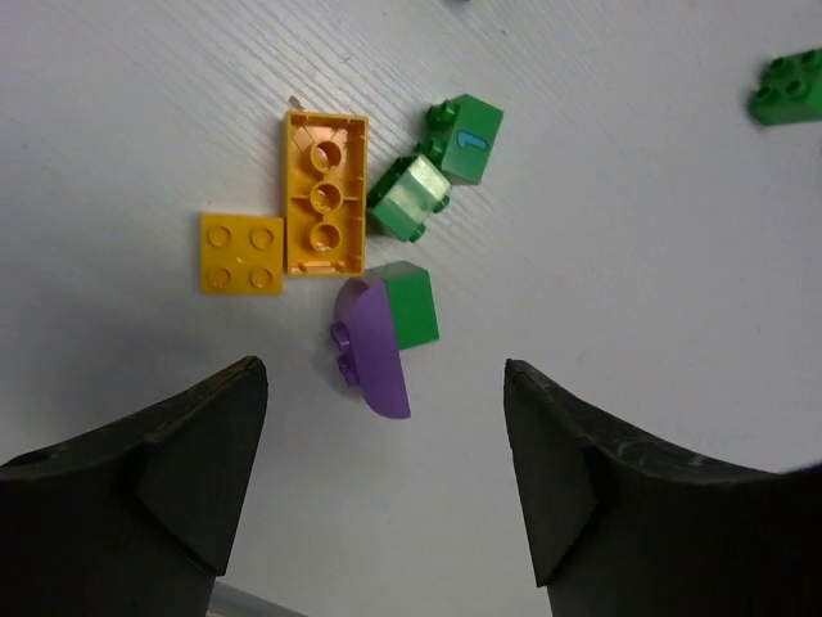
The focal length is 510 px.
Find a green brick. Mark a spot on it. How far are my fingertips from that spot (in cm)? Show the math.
Where the fingertips would meet: at (383, 370), depth ≈ 14.9 cm
Green brick: at (789, 95), depth ≈ 26.0 cm
Forward = object depth - fingertip depth = 26.0 - 14.9 = 11.1 cm
Right of the fingertips ≈ 20.7 cm
Down from the fingertips ≈ -13.0 cm
Distance = √(forward² + right² + down²) = √(11.1² + 20.7² + (-13.0)²) = 26.8 cm
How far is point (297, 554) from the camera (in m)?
0.260
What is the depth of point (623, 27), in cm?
24.7
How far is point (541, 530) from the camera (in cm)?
11.0
